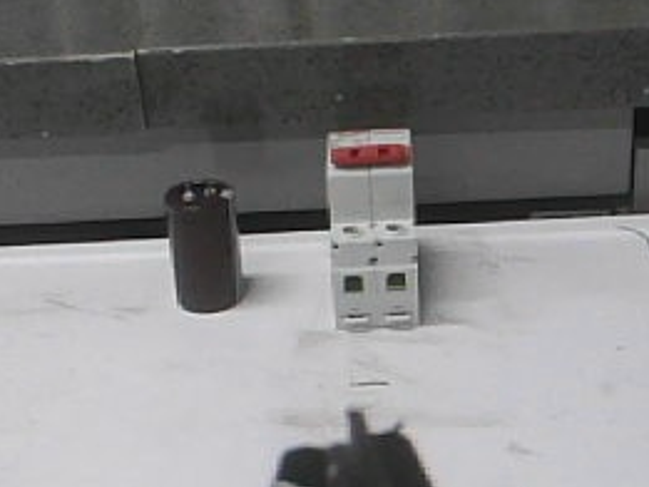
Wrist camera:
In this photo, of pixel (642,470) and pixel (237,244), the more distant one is pixel (237,244).
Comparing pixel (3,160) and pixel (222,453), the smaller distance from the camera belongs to pixel (222,453).
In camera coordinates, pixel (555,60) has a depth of 55.0 centimeters.
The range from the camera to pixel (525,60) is 55.1 centimeters.
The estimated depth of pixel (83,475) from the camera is 43.7 centimeters.
